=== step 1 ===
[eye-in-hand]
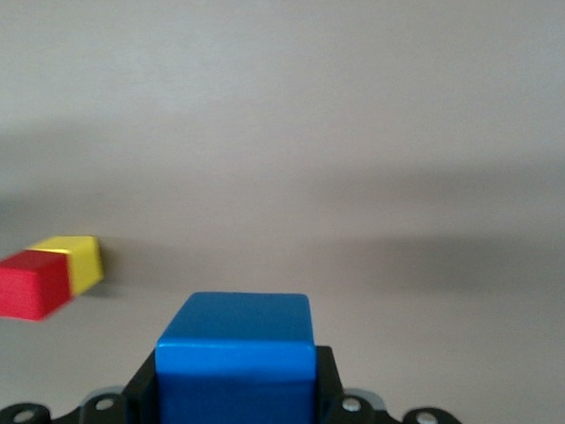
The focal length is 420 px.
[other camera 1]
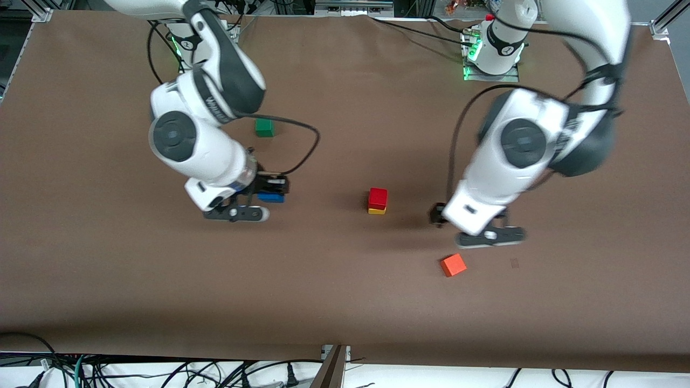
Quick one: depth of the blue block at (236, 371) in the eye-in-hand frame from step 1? 12.6 cm
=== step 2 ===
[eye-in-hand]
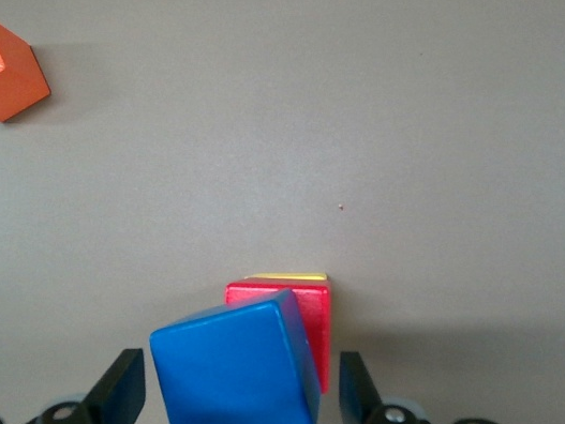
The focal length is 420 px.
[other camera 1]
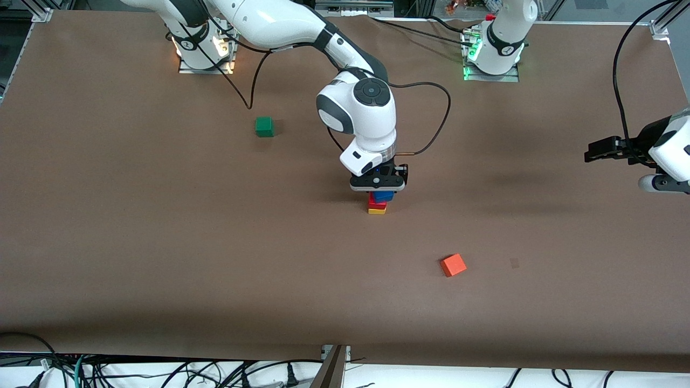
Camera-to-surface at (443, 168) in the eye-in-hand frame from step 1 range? 37.5 cm
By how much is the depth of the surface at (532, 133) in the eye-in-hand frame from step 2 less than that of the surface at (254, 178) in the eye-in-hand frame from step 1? 12.0 cm
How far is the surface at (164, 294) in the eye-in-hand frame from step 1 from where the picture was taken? 44.3 cm
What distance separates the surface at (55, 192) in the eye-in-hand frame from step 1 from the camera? 42.9 cm
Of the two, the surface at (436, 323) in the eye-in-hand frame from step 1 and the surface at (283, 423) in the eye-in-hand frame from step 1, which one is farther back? the surface at (436, 323) in the eye-in-hand frame from step 1
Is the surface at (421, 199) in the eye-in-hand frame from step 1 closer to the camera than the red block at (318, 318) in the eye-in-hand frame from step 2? no
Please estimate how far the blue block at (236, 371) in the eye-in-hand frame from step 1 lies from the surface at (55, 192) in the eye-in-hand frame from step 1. 38.4 cm
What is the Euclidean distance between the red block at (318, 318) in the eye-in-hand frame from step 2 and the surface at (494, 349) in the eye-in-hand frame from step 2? 15.3 cm
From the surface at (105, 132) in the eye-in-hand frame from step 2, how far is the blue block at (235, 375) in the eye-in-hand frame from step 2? 24.2 cm
